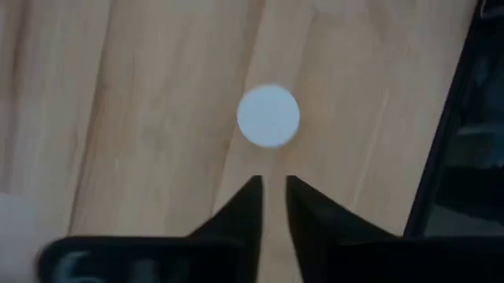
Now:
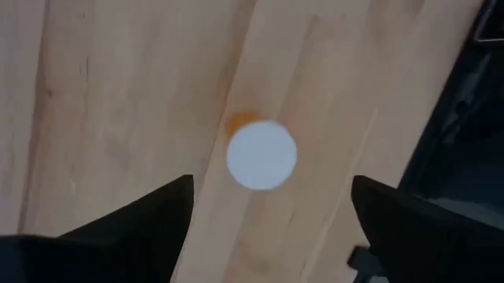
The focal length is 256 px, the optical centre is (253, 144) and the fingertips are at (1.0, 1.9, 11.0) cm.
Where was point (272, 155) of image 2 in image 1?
[278, 113]
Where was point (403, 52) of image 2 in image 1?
[406, 38]
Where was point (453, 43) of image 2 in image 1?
[458, 30]
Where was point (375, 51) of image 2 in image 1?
[377, 39]
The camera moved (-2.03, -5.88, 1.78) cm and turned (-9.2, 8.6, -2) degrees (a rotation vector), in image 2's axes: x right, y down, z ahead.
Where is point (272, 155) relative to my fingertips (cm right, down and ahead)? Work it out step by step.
Match in image 1: (278, 113)
Lens distortion: small
Corrected for the turn = (278, 113) rotated by (9.2, -8.6, 2) degrees = (241, 70)
Parallax in y = 70 - 155 = -85 px
Pixels from centre = 70 - 144 = -74 px
Depth = (focal length * move down - pixels from centre * move ahead) / parallax = (256 * (-5.88) - (-74) * 1.78) / (-85) = (-1505.28 - (-131.72)) / (-85) = -1373.56 / (-85) = 16.2 cm
Right of the camera = (x - centre x) * depth / focal length = (272 - 253) * 16.2 / 256 = 1.2 cm
Down from the camera = (y - centre y) * depth / focal length = (155 - 144) * 16.2 / 256 = 0.7 cm
Offset = (right, down, depth) - fingertips = (1.2, 0.7, 16.2) - (1.0, 1.9, 11.0) = (0.2, -1.2, 5.2) cm
Would closing now pinch that exact spot? no
